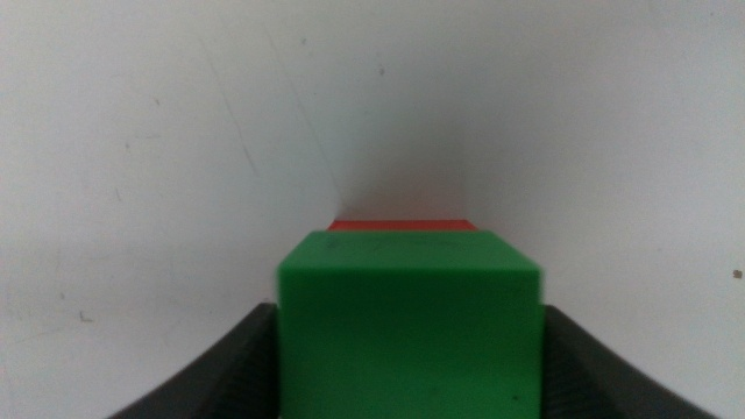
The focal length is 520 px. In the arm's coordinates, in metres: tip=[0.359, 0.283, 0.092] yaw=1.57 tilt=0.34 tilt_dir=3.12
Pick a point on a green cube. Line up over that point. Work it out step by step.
Green cube: pixel (412, 309)
Going straight down, the gripper lands at: (397, 354)
Offset right in the picture ≈ 0.002 m
Offset up in the picture ≈ 0.013 m
Picture right, in the arm's axes = (cos(yaw), sin(yaw)) = (cos(1.57), sin(1.57)) = (0.001, 1.000)
Picture up, in the arm's axes = (-sin(yaw), cos(yaw)) = (-1.000, 0.001)
Move = offset right × picture right + offset up × picture up = 0.002 × (0.001, 1.000) + 0.013 × (-1.000, 0.001) = (-0.013, 0.002) m
New position = tip + move = (0.359, 0.283) + (-0.013, 0.002) = (0.346, 0.285) m
Distance to move = √((-0.013)² + 0.002²) = 0.013 m
Already lined up (within 0.02 m)? 0.013 < 0.02, so yes
